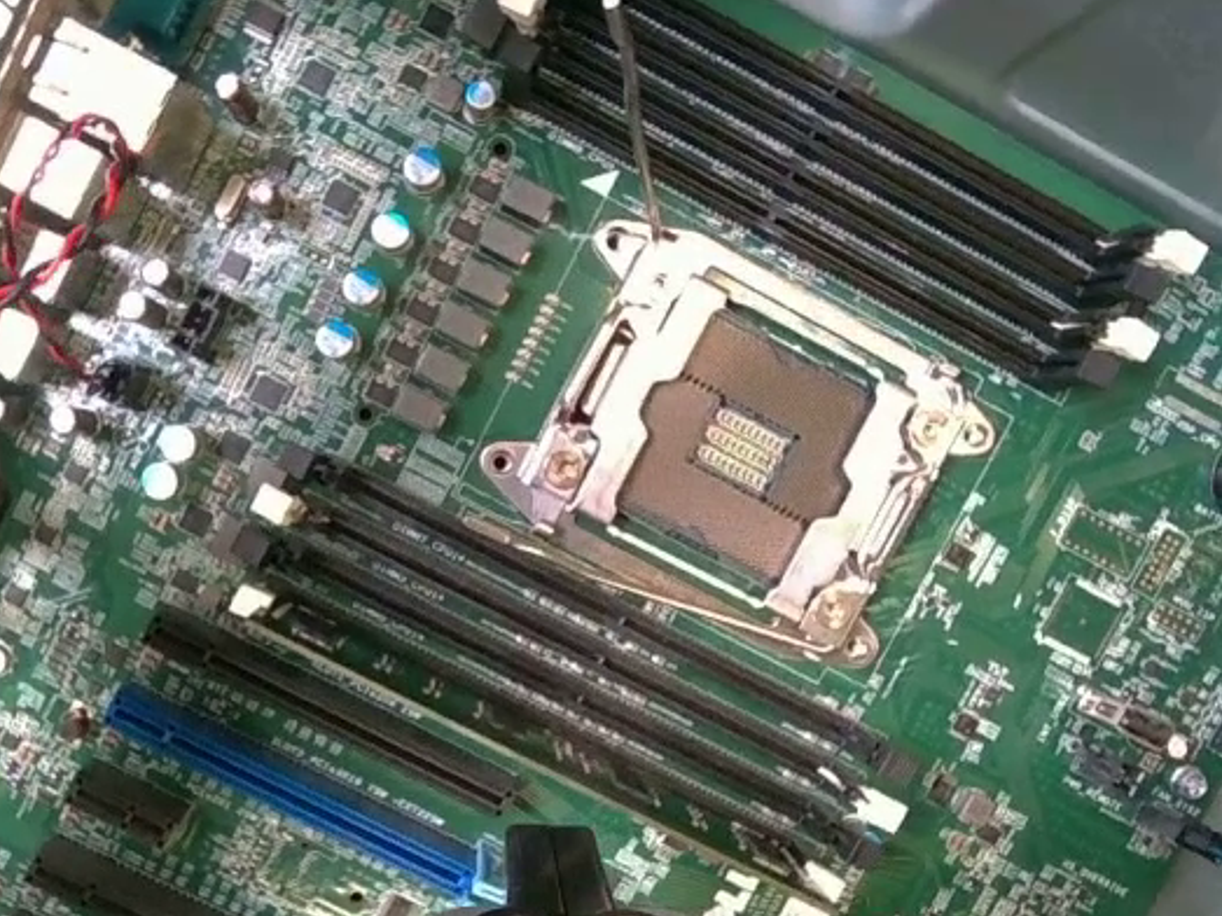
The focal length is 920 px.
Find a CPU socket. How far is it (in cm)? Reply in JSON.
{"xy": [741, 435], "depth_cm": 21.1}
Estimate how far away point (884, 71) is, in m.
0.21
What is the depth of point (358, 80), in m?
0.20
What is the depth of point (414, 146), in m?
0.21
